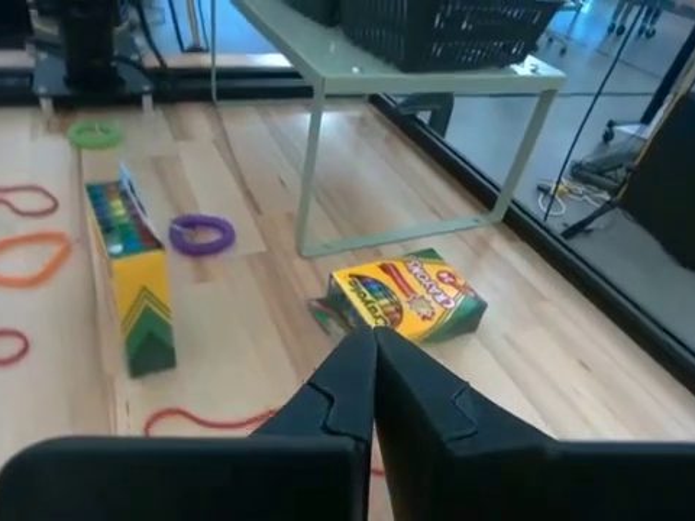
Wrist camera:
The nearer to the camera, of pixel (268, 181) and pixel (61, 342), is pixel (61, 342).
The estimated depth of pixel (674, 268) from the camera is 203 centimeters.
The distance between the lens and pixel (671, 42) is 452 centimeters.
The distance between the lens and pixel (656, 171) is 210 centimeters.
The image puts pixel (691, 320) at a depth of 178 centimeters.
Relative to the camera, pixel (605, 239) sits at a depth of 212 centimeters.
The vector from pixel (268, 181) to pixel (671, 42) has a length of 549 centimeters.
